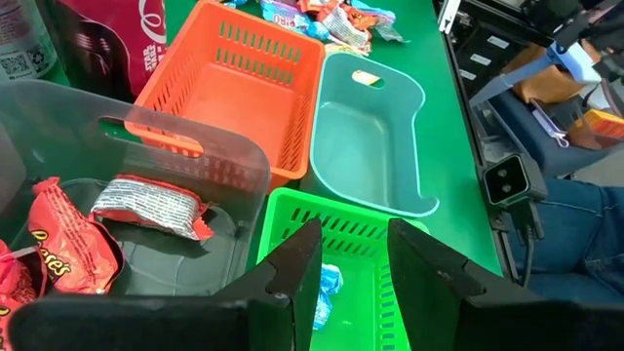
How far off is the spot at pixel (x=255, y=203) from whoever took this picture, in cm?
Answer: Around 18.2 centimeters.
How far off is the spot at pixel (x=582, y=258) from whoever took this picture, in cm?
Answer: Around 53.7 centimeters.
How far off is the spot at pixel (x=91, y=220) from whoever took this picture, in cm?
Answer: Around 17.7 centimeters.
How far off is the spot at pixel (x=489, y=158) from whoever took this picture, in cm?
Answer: Around 115.4 centimeters.
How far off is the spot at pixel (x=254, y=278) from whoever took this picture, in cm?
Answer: Around 6.4 centimeters.
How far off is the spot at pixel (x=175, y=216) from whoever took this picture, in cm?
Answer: Around 19.8 centimeters.
